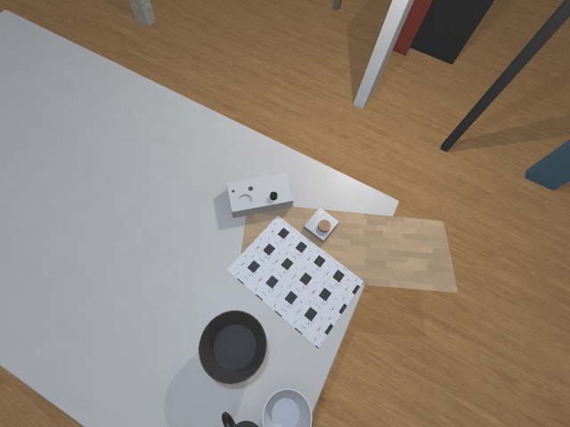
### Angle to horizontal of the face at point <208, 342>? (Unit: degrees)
Approx. 70 degrees.

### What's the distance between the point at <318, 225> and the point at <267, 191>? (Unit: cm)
Approx. 17.3 cm.

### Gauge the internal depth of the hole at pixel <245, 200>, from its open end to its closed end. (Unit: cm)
Approx. 0.5 cm.

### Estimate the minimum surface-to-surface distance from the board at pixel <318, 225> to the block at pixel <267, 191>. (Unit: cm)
Approx. 6.6 cm.

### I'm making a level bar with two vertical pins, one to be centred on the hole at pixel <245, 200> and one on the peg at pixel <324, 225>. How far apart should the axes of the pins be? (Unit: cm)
Approx. 23.2 cm.

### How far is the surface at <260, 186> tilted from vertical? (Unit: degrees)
Approx. 90 degrees.

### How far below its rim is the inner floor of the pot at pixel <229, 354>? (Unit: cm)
Approx. 6.3 cm.

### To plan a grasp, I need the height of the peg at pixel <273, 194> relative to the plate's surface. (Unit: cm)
Approx. 1.3 cm.

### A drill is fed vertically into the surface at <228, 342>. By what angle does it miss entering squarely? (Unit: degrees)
Approx. 0 degrees.

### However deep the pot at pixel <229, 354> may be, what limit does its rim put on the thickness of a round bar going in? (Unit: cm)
Approx. 13.9 cm.

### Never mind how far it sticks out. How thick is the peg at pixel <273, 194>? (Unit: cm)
Approx. 2.1 cm.

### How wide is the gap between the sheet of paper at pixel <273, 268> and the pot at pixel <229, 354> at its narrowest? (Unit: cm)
Approx. 6.4 cm.

